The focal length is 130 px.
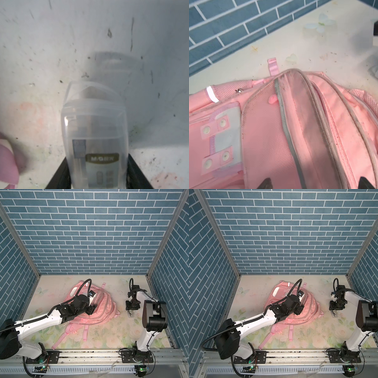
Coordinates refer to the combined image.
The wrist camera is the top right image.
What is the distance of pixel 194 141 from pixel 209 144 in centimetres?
3.6

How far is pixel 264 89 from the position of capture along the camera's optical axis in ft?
0.863

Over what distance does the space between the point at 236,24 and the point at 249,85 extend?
255mm

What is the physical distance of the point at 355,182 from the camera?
0.140 metres

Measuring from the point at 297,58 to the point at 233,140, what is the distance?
0.909ft

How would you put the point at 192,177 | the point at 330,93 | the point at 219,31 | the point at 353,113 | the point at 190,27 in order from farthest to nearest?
1. the point at 219,31
2. the point at 190,27
3. the point at 192,177
4. the point at 330,93
5. the point at 353,113

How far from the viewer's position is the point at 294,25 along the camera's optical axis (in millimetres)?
517

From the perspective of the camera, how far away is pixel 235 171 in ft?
0.755

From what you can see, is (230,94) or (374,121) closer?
(374,121)

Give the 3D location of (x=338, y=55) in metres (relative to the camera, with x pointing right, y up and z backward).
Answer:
(0.169, 0.113, -0.391)

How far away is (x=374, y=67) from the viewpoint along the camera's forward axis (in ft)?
1.096

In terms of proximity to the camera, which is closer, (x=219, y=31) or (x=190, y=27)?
(x=190, y=27)

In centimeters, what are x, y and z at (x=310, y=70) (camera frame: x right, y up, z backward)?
(8.0, 6.6, -38.6)

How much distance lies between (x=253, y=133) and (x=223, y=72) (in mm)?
281

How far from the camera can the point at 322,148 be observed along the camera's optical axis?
151 mm

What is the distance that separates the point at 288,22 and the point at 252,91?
38.7 cm

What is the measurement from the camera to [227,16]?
0.464 meters

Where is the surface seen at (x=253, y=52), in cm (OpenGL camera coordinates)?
(-9.0, 12.5, -48.0)

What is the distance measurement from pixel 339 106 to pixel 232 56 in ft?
1.343

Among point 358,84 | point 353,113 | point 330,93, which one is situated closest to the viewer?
point 353,113

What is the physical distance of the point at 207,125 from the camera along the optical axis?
29.6cm

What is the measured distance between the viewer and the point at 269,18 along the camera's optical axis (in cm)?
52.2

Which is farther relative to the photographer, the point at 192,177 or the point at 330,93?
the point at 192,177
